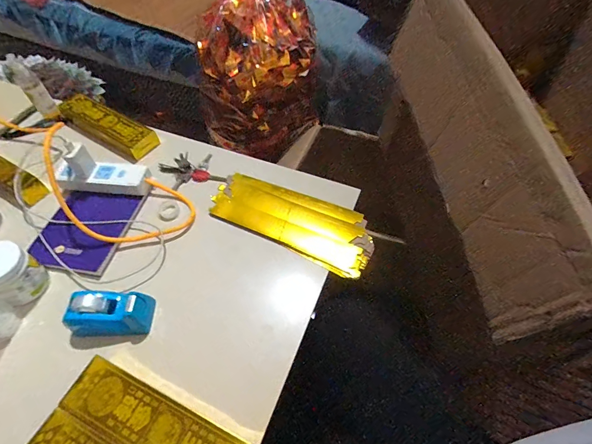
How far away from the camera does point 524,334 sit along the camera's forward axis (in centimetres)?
39.3

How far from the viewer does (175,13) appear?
52.96 inches

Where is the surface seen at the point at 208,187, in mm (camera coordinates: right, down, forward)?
(-175, -69, 676)

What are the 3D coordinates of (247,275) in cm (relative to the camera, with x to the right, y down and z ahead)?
(-8.1, 8.9, 56.3)

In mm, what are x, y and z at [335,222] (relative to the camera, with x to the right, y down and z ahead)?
(71, 1, 605)

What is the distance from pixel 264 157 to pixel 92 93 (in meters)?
0.805

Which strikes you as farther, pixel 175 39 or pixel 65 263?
pixel 175 39

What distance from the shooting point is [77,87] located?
1.276m

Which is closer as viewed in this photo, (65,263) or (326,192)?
(65,263)

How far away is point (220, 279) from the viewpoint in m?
0.558

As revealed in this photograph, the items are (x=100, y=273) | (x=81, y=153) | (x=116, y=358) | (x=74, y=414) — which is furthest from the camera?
(x=81, y=153)

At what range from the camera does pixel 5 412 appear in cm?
46.8

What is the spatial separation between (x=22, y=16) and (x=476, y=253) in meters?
1.956

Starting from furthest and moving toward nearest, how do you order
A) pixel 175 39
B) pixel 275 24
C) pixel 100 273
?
pixel 175 39 → pixel 275 24 → pixel 100 273

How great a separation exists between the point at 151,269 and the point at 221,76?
0.590m

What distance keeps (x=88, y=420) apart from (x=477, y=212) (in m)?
0.644

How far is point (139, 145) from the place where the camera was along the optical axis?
0.718 metres

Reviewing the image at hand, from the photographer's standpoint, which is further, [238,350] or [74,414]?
[238,350]

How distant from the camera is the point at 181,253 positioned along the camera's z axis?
58.2 cm

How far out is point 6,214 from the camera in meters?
0.645

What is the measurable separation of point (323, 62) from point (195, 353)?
3.540 feet

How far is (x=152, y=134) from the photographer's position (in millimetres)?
735

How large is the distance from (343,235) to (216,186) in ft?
0.898
